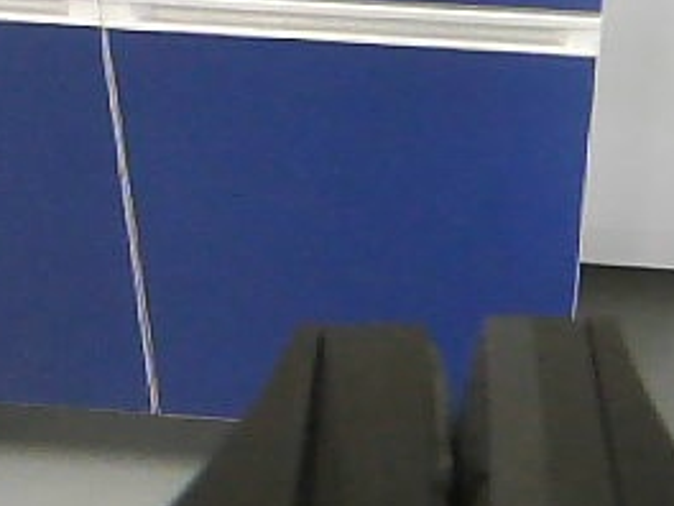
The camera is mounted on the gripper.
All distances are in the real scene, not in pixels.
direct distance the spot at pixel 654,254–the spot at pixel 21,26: 775 mm.
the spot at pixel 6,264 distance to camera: 1166 mm.
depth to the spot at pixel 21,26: 1010 mm.
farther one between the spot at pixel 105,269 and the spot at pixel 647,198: The spot at pixel 647,198.
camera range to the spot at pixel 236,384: 1216 mm.
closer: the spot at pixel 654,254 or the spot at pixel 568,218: The spot at pixel 568,218.
